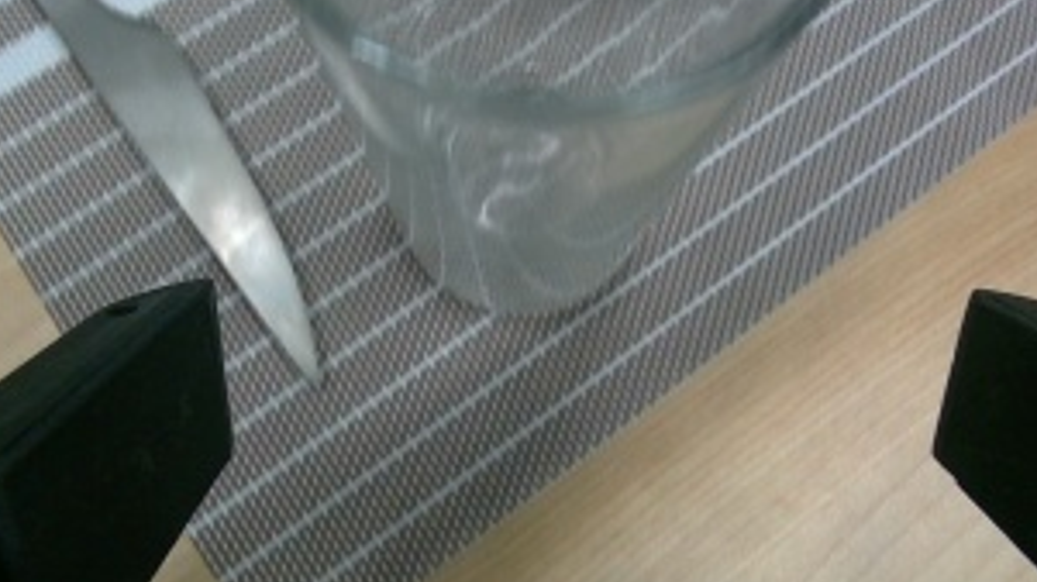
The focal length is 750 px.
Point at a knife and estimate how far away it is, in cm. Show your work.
Pixel: (125, 53)
Edges: (128, 130), (195, 82)
Size in the image = sqrt((195 - 128)**2 + (130 - 82)**2) = 82 px
Physical size ~ 2.0 cm
Distance from the camera = focal length * physical size / size in the image = 750 * 2.0 / 82 = 18.3 cm
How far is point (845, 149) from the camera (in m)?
0.18
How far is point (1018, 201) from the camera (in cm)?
18.3
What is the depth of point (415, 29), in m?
0.19
